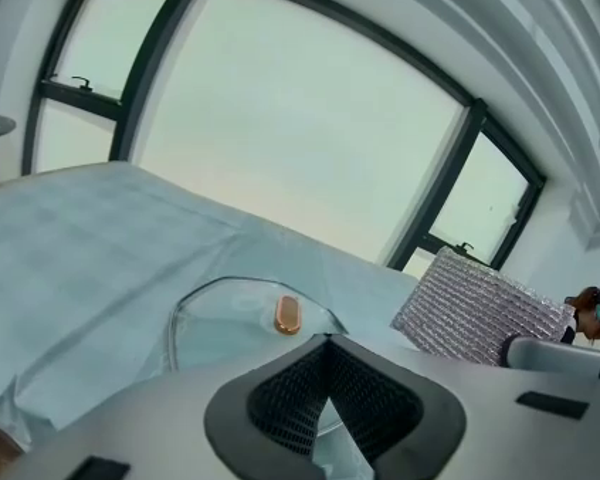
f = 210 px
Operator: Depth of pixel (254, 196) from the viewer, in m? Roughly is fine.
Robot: I'd estimate 1.11 m.
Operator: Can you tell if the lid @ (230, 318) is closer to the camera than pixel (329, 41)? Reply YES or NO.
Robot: YES
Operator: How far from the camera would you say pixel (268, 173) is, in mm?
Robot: Estimated at 1062 mm.
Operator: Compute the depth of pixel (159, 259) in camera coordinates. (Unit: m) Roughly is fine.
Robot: About 0.37 m from the camera.
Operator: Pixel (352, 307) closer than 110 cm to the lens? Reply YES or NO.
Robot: YES
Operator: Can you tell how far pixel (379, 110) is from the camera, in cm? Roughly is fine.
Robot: Around 93 cm.
